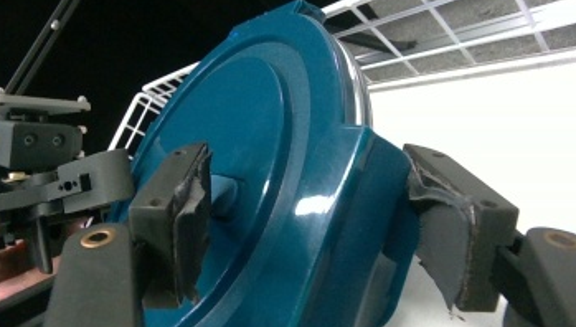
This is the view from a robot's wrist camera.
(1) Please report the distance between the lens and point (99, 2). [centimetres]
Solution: 106.6
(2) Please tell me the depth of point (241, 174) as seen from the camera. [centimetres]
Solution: 10.1
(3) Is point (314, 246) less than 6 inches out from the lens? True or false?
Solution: true
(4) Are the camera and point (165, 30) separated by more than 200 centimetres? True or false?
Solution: false
